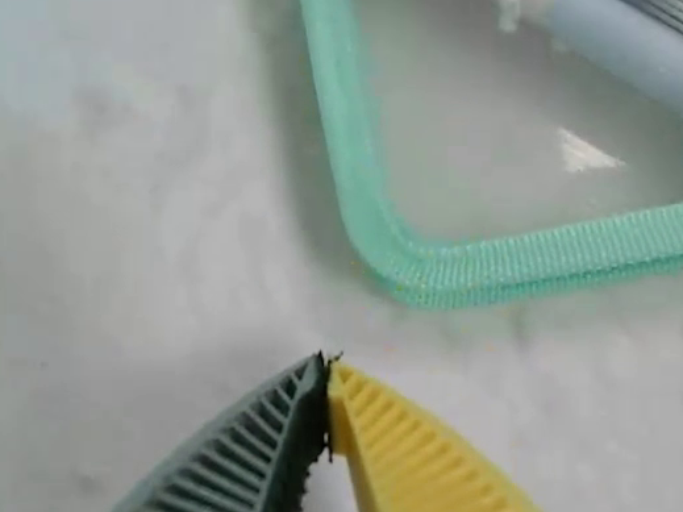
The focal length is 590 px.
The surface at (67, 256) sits 16 centimeters from the camera.
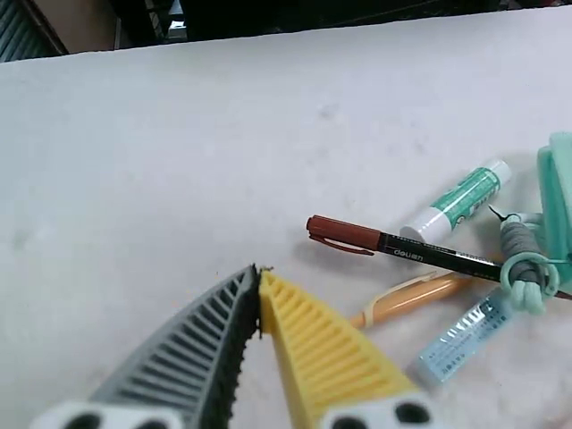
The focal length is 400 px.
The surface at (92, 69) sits 37 centimeters from the camera.
